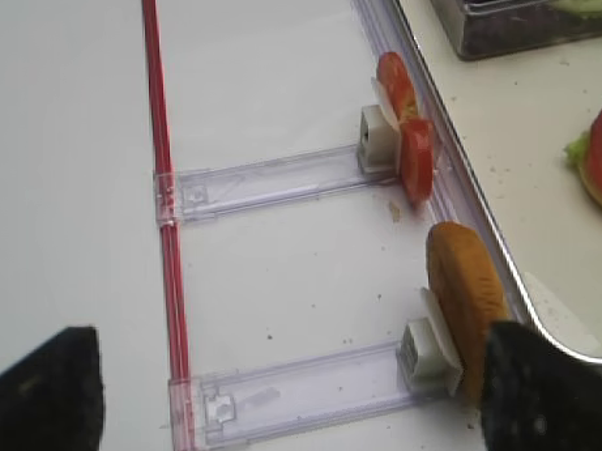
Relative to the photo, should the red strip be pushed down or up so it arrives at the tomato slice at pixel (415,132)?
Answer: Up.
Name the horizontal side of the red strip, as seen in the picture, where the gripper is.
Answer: Right.
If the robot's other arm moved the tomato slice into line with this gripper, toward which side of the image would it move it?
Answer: Left.
